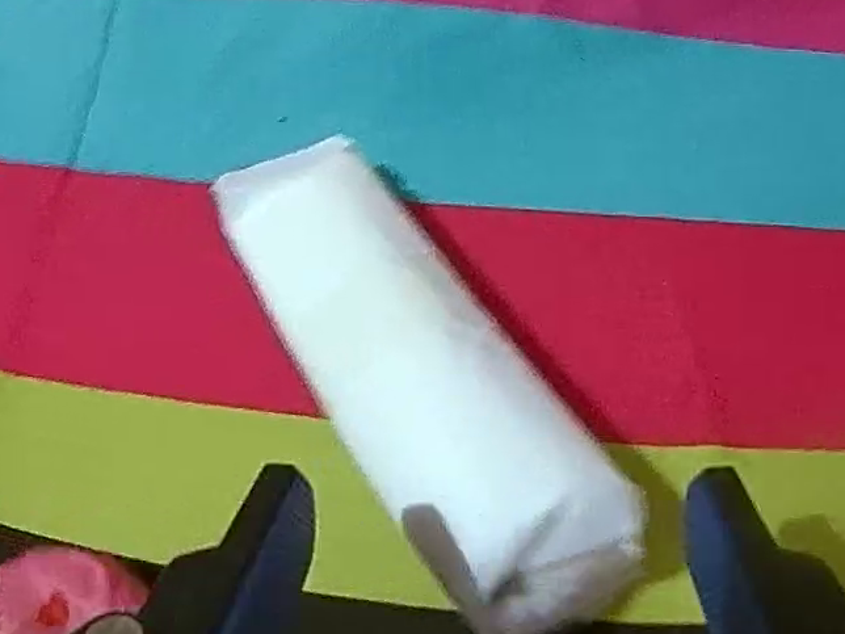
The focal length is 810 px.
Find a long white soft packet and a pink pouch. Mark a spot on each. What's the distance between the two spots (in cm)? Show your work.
Long white soft packet: pixel (425, 385), depth: about 15.8 cm
Pink pouch: pixel (29, 605), depth: about 13.8 cm
Difference in the image plane: about 9.6 cm
Depth difference = 15.8 - 13.8 = 2.0 cm
Distance = sqrt(difference in the image plane^2 + depth difference^2) = sqrt(9.6^2 + 2.0^2) = 9.8 cm
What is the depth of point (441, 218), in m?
0.219
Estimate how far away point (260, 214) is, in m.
0.193
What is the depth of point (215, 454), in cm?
18.3
